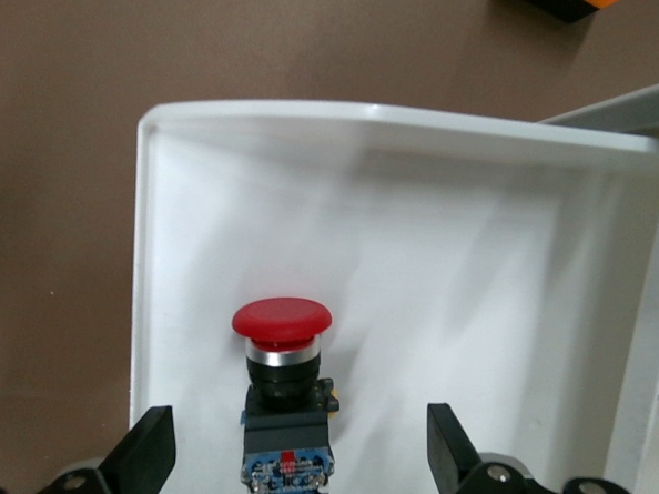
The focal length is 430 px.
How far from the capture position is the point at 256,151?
0.551 feet

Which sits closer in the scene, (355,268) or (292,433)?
(292,433)

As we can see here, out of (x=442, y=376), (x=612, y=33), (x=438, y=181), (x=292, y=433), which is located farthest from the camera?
(x=612, y=33)

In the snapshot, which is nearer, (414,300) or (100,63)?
(414,300)

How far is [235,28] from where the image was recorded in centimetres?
30.9

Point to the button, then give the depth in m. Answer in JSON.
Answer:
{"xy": [283, 393], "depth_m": 0.166}

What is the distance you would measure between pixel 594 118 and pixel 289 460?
175 millimetres

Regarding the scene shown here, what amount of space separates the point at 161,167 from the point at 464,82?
25.7 centimetres

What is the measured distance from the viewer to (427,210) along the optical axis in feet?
0.610

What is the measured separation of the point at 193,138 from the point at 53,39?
0.702 ft

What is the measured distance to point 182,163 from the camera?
17.0cm

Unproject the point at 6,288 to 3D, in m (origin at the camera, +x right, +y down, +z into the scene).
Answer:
(-0.240, 0.031, 0.315)

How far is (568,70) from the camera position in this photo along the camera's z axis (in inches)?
13.55

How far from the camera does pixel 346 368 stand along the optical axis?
0.649ft

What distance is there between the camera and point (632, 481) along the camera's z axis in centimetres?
17.2

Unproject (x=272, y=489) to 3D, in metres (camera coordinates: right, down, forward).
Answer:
(-0.022, 0.091, 0.159)

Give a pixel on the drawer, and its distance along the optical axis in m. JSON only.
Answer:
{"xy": [472, 299], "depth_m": 0.198}

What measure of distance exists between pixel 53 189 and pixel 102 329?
0.110 m

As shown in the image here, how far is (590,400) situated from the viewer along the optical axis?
0.646 feet
